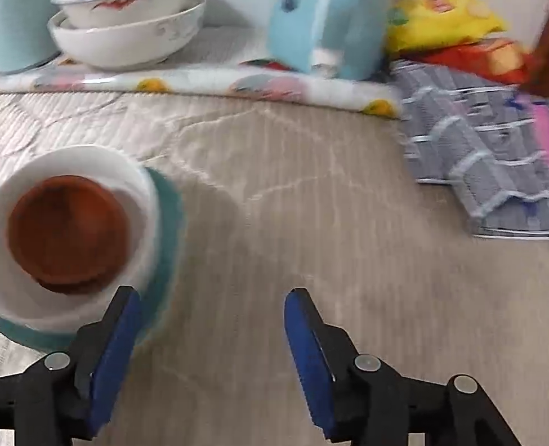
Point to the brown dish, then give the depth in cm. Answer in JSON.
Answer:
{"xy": [68, 229], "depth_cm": 18.4}

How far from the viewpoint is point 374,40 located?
0.34 metres

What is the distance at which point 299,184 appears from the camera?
292 millimetres

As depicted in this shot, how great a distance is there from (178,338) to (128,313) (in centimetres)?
12.2

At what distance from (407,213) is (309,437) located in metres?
0.20

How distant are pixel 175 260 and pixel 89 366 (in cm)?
12.5

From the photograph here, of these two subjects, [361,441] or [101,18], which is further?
[101,18]

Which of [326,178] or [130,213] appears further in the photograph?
[326,178]

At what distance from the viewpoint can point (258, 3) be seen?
0.43m

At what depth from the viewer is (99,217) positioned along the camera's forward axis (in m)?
0.19

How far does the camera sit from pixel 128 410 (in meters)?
0.18

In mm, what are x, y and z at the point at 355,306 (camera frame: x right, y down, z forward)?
(58, 58, 237)

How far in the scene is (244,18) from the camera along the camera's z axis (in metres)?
0.45

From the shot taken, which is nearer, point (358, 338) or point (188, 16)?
point (358, 338)

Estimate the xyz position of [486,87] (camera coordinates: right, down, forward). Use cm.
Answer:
(24.0, -14.1, 30.9)

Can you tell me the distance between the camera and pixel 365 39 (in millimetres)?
332

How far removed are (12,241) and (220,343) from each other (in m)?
0.14

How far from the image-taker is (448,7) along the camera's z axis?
0.35 metres
